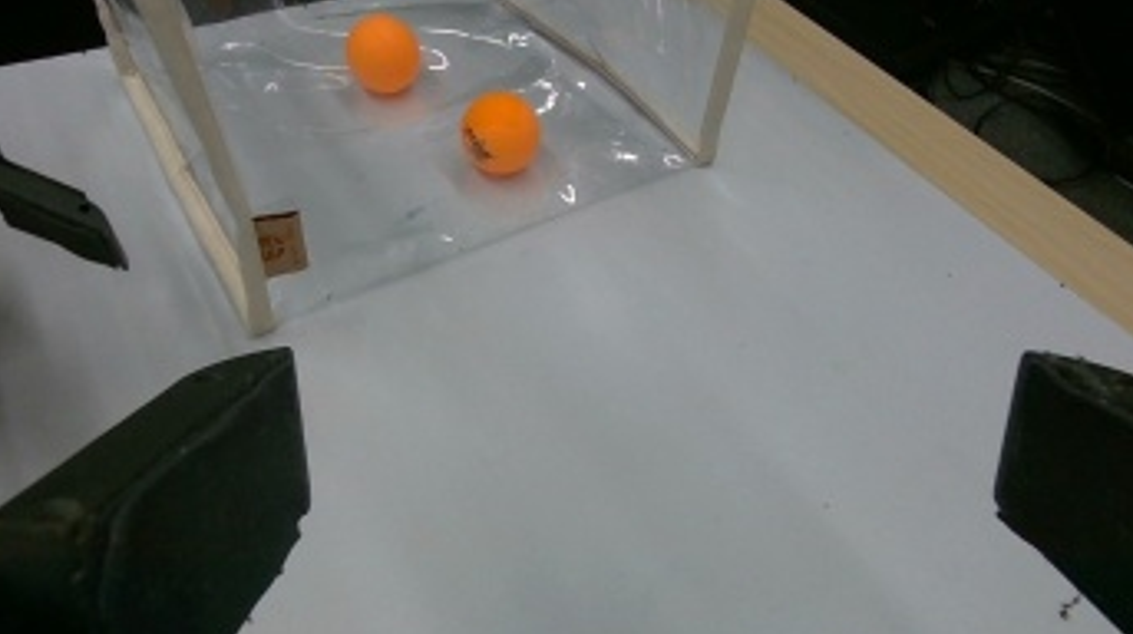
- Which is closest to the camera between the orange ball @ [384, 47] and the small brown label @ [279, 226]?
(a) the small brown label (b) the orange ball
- a
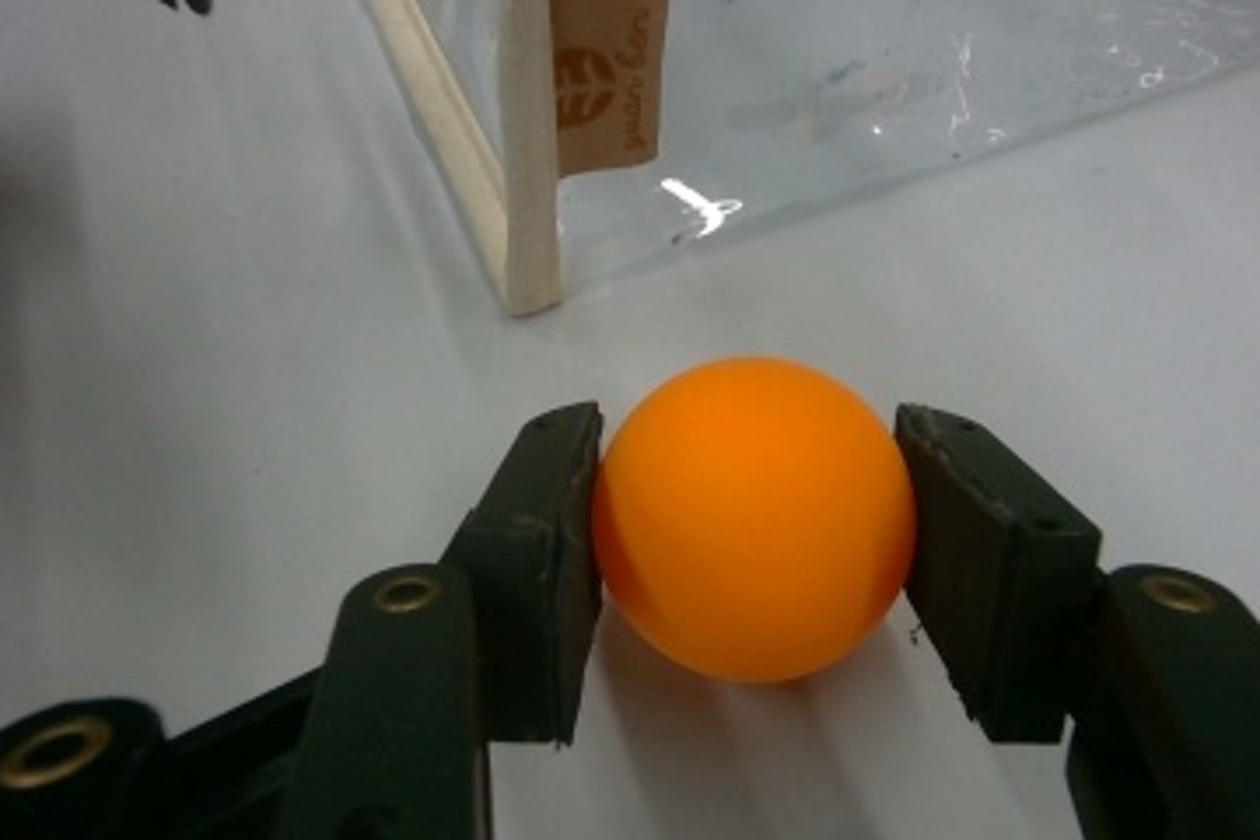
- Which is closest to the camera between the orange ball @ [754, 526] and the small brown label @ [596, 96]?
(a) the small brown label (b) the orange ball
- b
